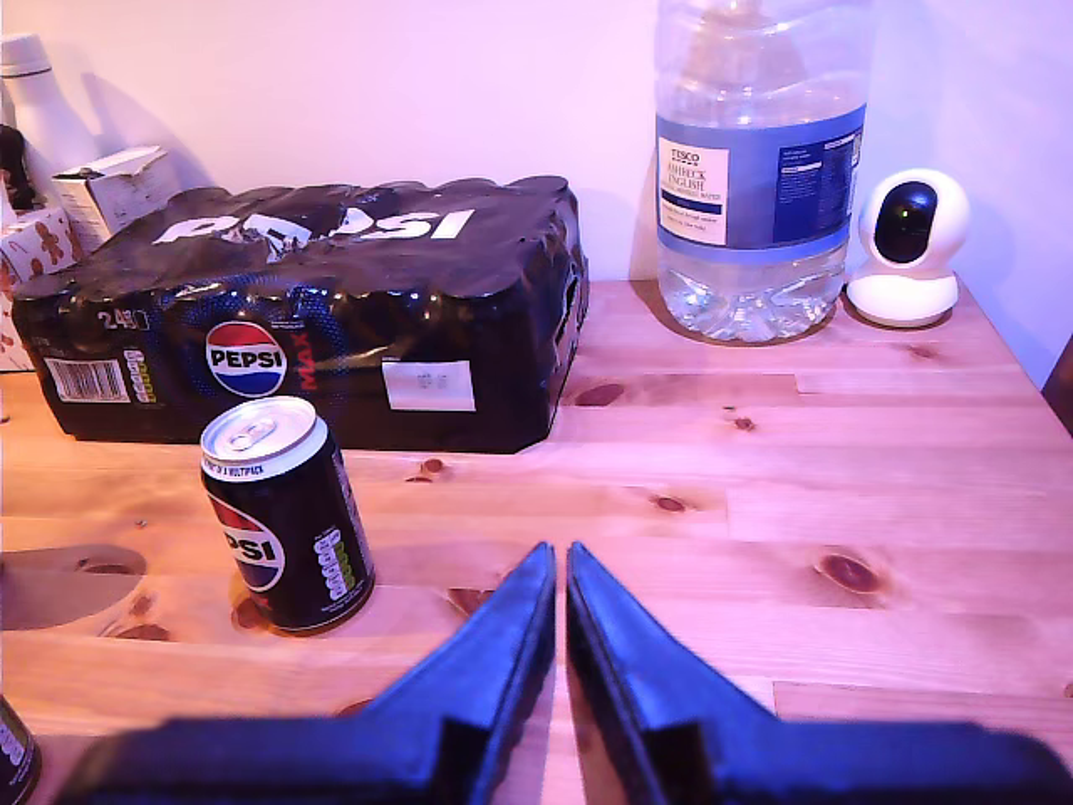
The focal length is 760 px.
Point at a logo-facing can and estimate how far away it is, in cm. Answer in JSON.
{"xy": [289, 512], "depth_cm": 36.0}
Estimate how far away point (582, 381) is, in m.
0.595
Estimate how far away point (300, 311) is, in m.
0.500
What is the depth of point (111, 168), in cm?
69.7
